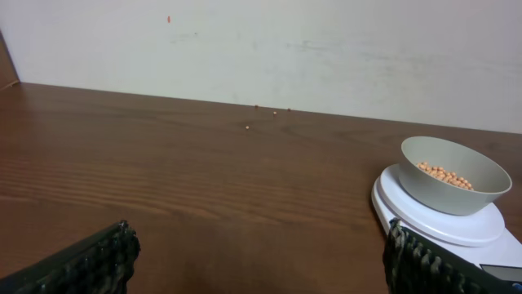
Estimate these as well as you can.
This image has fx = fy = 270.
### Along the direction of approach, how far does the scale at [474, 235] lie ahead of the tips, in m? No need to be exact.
0.14 m.

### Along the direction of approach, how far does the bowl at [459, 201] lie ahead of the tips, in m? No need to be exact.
0.16 m.

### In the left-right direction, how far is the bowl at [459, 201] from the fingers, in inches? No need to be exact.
8 in right.

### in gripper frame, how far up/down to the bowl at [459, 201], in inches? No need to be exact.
4 in down.

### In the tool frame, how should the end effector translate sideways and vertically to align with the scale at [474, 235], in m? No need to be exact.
0.23 m right / 0.14 m down.

